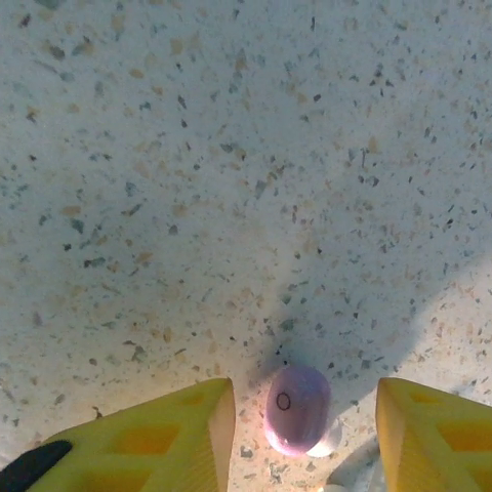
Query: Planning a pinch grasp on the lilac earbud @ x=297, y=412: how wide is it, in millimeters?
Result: 15
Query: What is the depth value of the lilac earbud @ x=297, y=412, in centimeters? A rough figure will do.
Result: 9
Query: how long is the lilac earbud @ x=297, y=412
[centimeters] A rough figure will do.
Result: 2
